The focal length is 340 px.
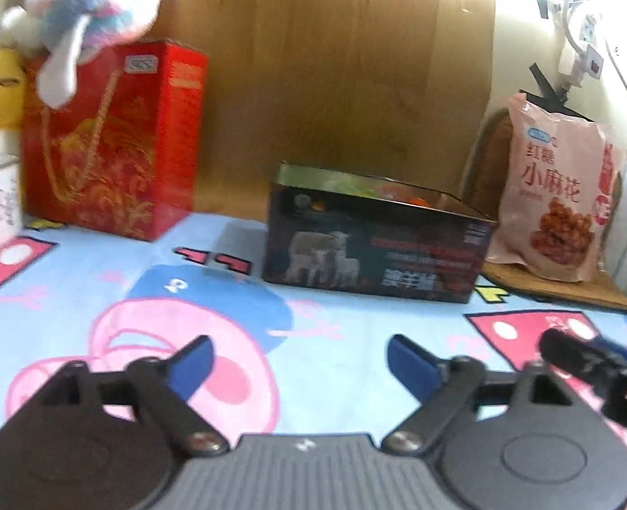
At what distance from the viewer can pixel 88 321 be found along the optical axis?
18.8 centimetres

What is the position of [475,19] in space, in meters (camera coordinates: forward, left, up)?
(0.322, -0.212, 0.307)

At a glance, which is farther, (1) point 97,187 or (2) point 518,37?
(2) point 518,37

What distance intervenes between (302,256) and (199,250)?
107mm

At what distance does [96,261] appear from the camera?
0.256 m

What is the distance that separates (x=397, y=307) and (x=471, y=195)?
10.40 inches

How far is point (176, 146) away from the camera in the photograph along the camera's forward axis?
12.24 inches

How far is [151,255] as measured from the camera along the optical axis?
0.283 m

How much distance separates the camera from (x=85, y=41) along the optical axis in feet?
0.734

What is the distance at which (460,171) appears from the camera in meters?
0.438

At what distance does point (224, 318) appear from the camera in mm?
225

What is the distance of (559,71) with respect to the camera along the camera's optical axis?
1.156ft

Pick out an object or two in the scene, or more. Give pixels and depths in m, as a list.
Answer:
- wooden panel (333, 64): 0.355 m
- plush toy (89, 18): 0.204 m
- red gift box (116, 141): 0.272 m
- dark open box (376, 247): 0.272 m

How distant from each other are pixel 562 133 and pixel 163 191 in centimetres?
50.4

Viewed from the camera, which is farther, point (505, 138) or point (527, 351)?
point (505, 138)

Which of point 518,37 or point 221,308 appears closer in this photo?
point 221,308

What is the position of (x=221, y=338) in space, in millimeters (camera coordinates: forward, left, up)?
(206, 59, -54)

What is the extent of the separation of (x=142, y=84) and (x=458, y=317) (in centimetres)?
35.3
